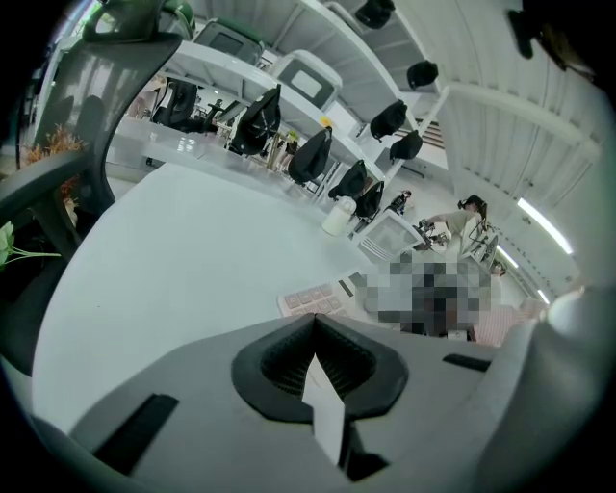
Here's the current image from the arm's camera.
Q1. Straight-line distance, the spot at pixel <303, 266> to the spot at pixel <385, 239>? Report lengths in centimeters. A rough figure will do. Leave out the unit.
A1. 105

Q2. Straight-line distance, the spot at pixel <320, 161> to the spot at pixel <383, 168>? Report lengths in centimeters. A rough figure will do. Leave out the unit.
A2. 454

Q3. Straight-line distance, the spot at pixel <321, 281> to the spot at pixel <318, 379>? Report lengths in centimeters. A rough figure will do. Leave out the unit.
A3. 16

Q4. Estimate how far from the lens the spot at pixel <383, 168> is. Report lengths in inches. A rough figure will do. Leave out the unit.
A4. 156

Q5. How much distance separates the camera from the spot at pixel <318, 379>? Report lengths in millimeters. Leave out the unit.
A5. 114

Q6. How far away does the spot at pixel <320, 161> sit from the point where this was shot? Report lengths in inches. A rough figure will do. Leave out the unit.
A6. 23

